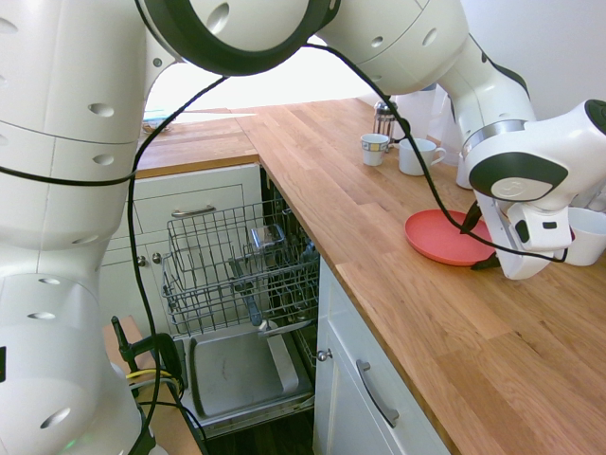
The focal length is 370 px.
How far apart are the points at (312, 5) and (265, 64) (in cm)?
4.2
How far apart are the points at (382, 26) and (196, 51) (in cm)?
15.6
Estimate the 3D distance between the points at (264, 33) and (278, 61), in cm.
2.2
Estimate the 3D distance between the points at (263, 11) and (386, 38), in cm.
13.9
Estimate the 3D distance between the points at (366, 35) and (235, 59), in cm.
13.6
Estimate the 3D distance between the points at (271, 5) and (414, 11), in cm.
14.5
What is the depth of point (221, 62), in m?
0.211
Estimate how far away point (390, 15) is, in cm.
28.1
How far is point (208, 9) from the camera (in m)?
0.189
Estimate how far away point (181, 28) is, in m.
0.196
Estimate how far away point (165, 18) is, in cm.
20.0
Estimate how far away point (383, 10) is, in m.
0.278
